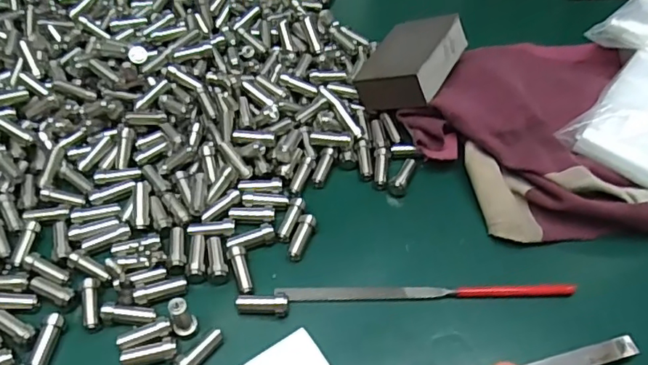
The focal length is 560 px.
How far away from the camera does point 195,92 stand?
0.36 m

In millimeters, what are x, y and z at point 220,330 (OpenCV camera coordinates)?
(-52, 74, 279)

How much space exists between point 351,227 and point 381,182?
1.34 inches

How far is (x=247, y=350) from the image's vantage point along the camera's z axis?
27.8 centimetres

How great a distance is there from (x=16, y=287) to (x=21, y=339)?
0.098 feet

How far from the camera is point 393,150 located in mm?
351

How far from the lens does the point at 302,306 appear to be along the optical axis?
0.954 ft

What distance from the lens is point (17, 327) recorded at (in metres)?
0.27

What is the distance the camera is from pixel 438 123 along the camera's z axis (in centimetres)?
33.7

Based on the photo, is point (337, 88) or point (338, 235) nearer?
point (338, 235)

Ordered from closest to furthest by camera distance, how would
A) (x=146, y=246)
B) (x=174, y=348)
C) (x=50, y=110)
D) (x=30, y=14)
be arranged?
(x=174, y=348) < (x=146, y=246) < (x=50, y=110) < (x=30, y=14)

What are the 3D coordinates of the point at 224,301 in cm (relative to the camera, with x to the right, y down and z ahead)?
(-5.3, 6.3, 29.4)

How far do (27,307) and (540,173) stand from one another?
288 mm

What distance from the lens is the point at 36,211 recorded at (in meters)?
0.32

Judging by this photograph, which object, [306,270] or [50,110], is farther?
[50,110]

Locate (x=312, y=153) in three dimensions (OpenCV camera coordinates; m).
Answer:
(-0.008, -0.018, 0.349)

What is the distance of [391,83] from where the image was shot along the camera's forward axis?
0.34 m

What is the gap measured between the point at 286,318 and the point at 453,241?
10.3 centimetres

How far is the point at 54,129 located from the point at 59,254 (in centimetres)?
8.9

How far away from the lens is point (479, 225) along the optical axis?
32.2 centimetres

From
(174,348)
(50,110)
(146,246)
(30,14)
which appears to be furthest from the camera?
(30,14)

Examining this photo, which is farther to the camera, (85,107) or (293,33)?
(293,33)

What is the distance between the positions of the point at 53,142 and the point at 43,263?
0.08 meters
